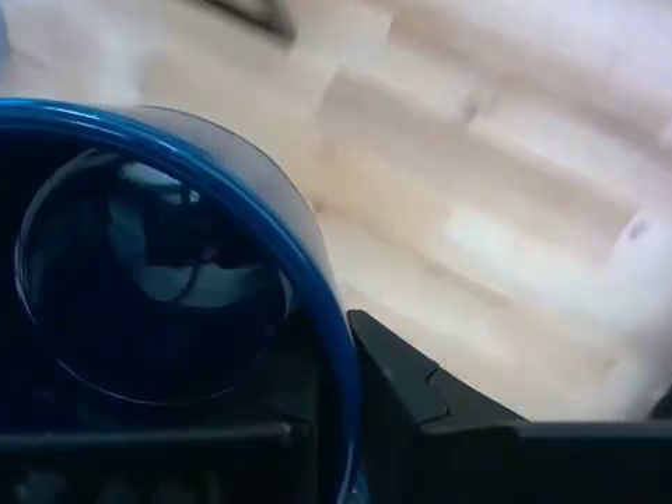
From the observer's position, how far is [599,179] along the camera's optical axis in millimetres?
312

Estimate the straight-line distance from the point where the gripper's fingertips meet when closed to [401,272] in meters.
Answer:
0.227

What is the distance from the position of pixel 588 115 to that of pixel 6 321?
334mm

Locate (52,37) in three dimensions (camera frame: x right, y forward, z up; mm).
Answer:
(-213, 324, 162)

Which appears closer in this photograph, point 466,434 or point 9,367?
point 466,434

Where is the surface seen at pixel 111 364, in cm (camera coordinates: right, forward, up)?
(-7.1, 13.8, -3.6)

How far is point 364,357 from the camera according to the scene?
0.083 meters

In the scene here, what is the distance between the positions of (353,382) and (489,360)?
0.932ft

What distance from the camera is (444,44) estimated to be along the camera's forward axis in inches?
11.91

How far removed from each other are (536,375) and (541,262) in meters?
0.083

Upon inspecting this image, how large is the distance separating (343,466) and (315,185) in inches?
10.19

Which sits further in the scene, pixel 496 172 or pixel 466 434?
pixel 496 172

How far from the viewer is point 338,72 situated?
0.311 meters

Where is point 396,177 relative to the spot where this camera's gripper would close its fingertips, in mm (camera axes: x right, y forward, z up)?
(40, 211, 71)

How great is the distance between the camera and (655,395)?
333 millimetres

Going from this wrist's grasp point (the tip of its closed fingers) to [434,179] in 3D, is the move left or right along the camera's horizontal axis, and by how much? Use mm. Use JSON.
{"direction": "right", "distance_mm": 65}

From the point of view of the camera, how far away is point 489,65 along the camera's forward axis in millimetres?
303

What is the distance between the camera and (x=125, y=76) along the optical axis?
0.324m

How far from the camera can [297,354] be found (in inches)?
3.08

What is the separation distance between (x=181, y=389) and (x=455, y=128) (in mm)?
248

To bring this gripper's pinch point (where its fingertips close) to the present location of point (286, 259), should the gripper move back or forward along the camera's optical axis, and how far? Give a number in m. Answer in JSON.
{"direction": "back", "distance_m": 0.035}

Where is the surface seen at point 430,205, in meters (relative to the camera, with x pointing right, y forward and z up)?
(0.065, 0.322, 0.032)

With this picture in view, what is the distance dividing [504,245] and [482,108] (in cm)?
9.3

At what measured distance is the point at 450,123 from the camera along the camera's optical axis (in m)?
0.311

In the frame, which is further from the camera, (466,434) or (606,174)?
(606,174)

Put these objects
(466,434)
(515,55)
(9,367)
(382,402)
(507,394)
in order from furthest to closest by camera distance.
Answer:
(507,394)
(515,55)
(9,367)
(382,402)
(466,434)

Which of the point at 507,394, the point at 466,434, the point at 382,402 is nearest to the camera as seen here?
the point at 466,434
